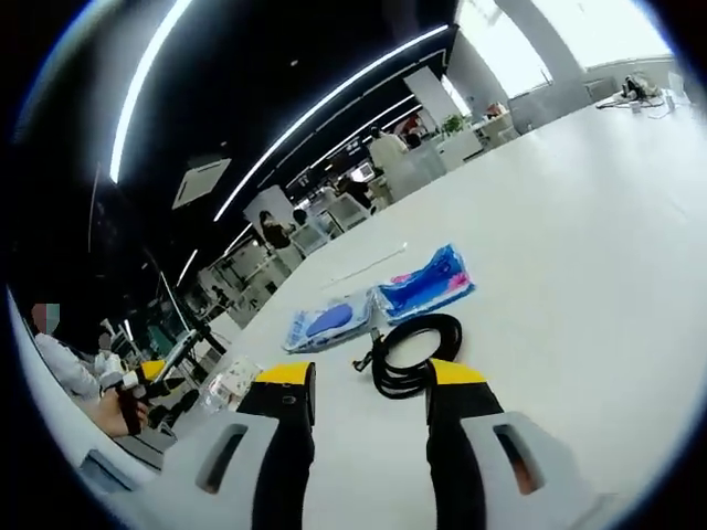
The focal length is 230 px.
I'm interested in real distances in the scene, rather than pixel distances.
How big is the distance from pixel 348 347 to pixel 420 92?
19.901 feet

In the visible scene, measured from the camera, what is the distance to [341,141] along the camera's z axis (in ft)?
17.488

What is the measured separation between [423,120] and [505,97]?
2276 mm

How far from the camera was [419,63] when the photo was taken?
13.088 ft

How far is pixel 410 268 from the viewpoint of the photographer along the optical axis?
1.414ft

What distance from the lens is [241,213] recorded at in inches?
206.30

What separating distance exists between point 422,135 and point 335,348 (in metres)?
5.834

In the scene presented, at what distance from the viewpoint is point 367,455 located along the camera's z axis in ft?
0.508

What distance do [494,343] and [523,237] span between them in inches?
7.04

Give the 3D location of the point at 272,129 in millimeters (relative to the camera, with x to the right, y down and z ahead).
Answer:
(-1627, -2240, 3377)

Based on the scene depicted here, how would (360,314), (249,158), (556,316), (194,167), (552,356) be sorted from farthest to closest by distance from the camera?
(249,158), (194,167), (360,314), (556,316), (552,356)

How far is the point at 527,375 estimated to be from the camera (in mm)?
135

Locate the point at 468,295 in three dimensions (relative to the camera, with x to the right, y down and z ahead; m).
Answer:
(0.128, 0.046, 0.268)

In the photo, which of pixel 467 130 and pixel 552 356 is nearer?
pixel 552 356

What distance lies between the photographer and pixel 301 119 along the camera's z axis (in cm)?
352.7

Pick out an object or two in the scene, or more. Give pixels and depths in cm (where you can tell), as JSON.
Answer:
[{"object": "bottle", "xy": [229, 387], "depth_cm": 35.0}, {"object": "thin white strip", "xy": [365, 266], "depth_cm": 59.0}, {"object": "blue plastic packet", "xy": [330, 324], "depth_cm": 39.4}, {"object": "seated person", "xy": [70, 370]}]

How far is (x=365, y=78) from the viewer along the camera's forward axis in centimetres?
386.1

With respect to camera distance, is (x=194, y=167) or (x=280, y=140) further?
(x=280, y=140)
